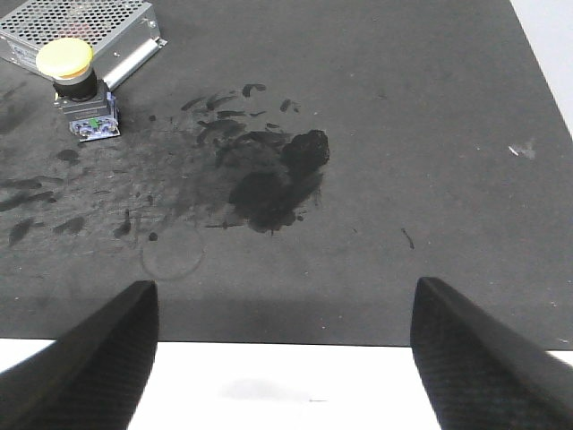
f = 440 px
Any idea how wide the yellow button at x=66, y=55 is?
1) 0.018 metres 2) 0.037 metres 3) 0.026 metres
2
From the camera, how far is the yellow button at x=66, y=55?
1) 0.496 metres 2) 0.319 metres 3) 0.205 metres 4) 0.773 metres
2
